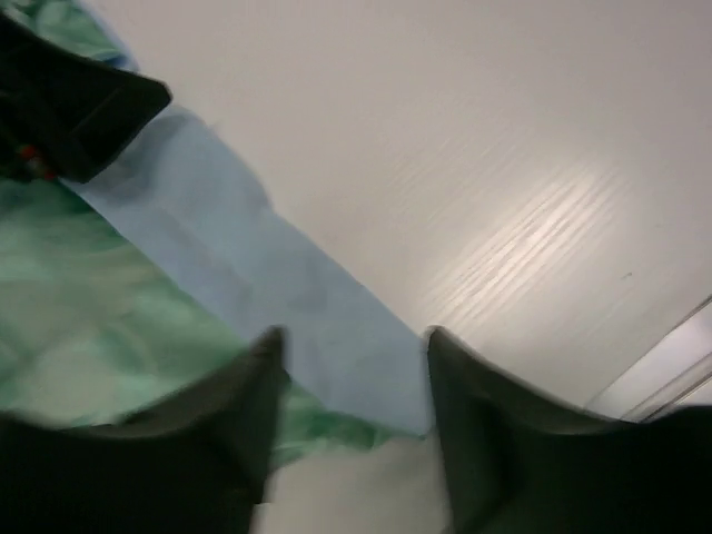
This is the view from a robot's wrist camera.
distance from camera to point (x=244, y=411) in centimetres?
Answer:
8.8 cm
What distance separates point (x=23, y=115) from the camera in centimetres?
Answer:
20.5 cm
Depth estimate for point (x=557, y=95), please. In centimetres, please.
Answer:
25.1 cm
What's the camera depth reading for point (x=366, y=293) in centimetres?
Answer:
25.9 cm
